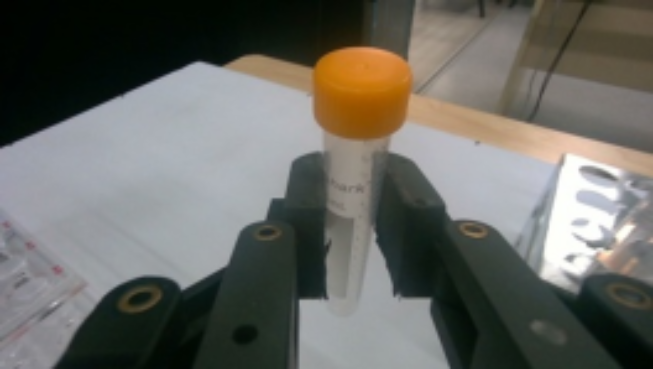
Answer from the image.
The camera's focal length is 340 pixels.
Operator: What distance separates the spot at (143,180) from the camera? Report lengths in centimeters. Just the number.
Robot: 29.6
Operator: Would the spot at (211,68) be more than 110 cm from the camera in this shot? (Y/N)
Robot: N
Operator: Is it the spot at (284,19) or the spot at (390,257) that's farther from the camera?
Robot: spot at (284,19)
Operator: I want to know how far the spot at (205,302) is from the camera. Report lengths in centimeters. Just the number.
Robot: 6.8
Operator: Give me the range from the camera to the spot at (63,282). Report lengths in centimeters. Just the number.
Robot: 13.9
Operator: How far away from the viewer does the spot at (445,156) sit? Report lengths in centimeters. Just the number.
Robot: 31.4
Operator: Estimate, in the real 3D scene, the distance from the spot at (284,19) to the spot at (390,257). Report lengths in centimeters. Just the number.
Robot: 140.1
